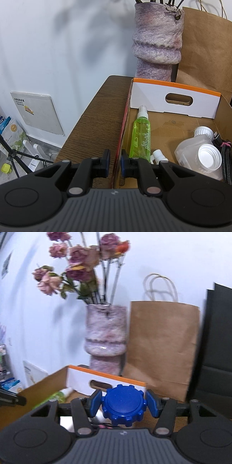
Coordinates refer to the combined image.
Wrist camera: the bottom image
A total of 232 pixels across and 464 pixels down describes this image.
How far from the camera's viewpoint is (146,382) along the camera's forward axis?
37.7 centimetres

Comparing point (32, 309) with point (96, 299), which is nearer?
point (96, 299)

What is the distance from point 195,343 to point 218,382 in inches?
4.72

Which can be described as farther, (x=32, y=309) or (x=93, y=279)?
(x=32, y=309)

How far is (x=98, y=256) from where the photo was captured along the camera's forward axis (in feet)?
0.870

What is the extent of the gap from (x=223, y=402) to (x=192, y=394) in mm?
92

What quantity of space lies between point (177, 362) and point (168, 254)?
0.353 m

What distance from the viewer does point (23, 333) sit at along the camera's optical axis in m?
0.885

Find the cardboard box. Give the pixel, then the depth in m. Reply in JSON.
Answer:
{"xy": [43, 389], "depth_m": 0.276}

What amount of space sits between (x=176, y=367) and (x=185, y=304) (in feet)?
0.570

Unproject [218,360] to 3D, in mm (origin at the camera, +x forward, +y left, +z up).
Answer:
(236, -234, -23)

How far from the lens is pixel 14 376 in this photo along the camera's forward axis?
1261 millimetres

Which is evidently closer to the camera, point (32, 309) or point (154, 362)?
point (154, 362)

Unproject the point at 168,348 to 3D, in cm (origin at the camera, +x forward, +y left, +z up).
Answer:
(33.6, -14.0, 0.2)

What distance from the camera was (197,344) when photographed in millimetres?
323

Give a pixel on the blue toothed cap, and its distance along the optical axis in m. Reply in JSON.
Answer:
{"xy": [123, 407], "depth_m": 0.113}

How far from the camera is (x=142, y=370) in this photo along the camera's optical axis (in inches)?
15.36

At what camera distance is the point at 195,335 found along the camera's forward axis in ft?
1.007

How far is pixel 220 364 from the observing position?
9.22 inches
